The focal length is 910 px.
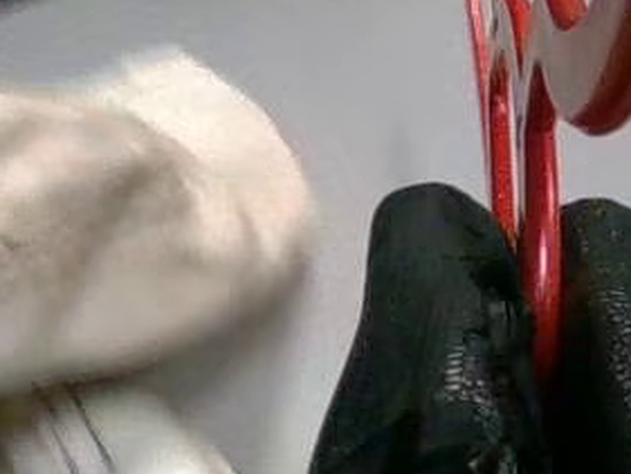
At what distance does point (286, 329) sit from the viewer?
0.312 meters

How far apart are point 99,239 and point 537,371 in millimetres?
170

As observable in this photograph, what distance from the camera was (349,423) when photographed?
66 millimetres

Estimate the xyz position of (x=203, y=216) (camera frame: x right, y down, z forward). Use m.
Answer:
(-0.031, -0.006, 0.264)

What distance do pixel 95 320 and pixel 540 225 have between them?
0.167m

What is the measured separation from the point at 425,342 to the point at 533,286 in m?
0.015

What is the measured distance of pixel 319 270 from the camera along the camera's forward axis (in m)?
0.338

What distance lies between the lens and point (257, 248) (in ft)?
0.955

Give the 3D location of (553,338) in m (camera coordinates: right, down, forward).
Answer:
(0.019, 0.008, 0.073)

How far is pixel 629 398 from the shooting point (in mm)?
62

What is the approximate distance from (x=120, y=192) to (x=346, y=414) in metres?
0.173

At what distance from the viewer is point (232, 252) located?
273 mm

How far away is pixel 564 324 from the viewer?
0.072 metres

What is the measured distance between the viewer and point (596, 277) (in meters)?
0.073

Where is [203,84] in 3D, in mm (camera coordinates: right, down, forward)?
(-44, -61, 374)

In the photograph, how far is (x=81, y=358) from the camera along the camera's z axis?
229 mm
